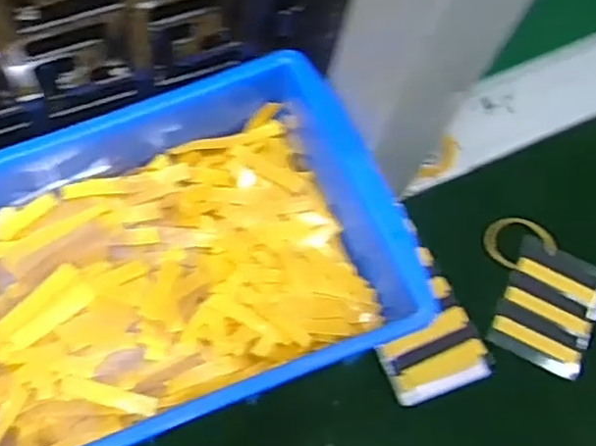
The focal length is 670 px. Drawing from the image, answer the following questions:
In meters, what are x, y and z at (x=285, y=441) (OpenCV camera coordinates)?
(-0.006, 0.097, 0.291)

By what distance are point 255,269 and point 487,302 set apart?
120 mm

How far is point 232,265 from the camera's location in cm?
28.9

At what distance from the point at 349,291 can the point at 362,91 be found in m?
0.082

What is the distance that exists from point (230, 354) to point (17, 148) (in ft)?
0.404

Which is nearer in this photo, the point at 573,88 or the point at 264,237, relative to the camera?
the point at 264,237

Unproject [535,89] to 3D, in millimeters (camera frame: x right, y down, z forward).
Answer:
(130, -72, 396)

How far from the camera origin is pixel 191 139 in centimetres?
31.2

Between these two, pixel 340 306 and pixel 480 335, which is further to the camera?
pixel 480 335

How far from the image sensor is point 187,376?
27.2cm

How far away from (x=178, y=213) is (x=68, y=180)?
5.1 cm

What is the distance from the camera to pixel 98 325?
0.267 m

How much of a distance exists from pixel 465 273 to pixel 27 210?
0.685ft

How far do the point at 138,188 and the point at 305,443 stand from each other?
5.44 inches

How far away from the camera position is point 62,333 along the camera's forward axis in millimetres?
262

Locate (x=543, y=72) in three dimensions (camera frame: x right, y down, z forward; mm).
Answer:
(136, -83, 404)

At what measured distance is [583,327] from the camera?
1.087 feet

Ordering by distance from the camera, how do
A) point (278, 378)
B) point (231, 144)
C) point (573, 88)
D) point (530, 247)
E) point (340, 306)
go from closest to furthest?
point (278, 378) < point (340, 306) < point (231, 144) < point (530, 247) < point (573, 88)

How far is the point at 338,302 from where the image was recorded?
285 millimetres

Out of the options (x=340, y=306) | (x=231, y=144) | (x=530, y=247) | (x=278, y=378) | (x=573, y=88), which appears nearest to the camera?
(x=278, y=378)

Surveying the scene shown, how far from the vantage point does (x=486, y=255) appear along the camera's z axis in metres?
0.343

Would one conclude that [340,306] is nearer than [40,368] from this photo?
No

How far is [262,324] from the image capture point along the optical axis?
0.274 metres
